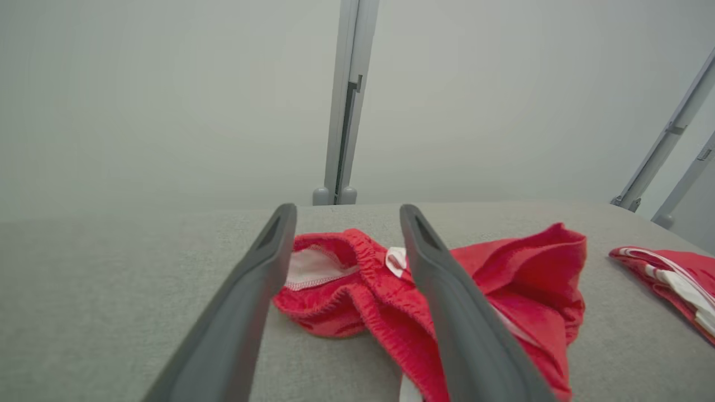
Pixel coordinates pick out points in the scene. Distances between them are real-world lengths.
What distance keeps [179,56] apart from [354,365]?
0.544 meters

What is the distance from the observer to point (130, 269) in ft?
0.788

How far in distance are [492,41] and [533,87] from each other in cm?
17.4

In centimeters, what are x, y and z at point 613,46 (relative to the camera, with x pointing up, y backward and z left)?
(36.5, -63.8, -63.9)

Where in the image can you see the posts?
(665, 139)

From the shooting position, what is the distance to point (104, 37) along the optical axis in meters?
0.419

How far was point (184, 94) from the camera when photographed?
492 millimetres

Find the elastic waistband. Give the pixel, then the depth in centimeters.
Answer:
(375, 279), 18.5 centimeters

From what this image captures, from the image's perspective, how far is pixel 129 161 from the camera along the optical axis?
0.527 meters

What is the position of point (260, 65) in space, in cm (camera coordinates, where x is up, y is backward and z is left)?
(23.5, -49.9, 17.7)

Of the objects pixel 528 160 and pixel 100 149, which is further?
pixel 528 160

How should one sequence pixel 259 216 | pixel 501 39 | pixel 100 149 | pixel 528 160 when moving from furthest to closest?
1. pixel 528 160
2. pixel 501 39
3. pixel 100 149
4. pixel 259 216

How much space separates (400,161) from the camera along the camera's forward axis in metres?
0.682

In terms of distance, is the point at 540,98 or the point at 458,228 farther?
the point at 540,98

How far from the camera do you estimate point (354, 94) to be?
575 millimetres

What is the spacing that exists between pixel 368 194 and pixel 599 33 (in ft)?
2.223

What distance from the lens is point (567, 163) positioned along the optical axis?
2.624 ft

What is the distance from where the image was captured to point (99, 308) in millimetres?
202

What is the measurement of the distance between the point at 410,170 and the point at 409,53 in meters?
0.272
